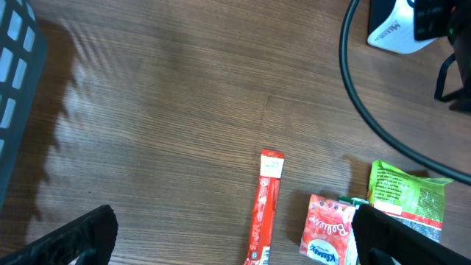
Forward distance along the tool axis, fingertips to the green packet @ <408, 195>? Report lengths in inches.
7.0 in
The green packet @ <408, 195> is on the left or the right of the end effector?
Right
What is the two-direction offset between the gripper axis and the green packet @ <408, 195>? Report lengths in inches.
9.1 in right and 5.6 in down
